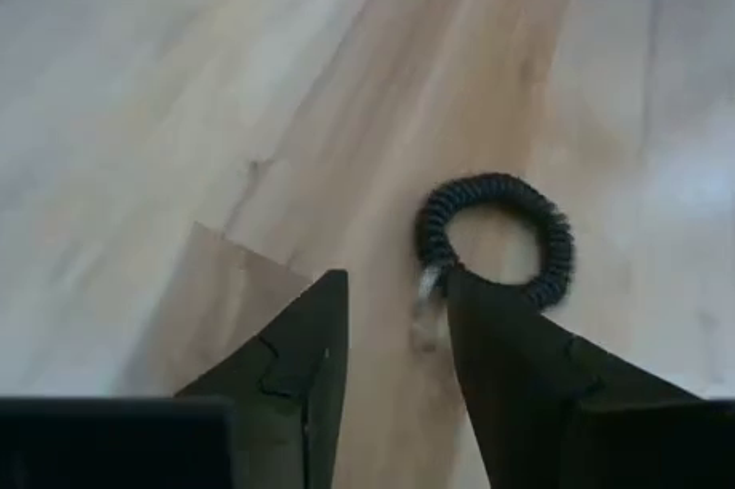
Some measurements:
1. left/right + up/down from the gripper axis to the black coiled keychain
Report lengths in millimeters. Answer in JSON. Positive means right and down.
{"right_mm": 36, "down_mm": -5}
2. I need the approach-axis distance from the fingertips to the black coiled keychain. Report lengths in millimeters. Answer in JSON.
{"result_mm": 57}
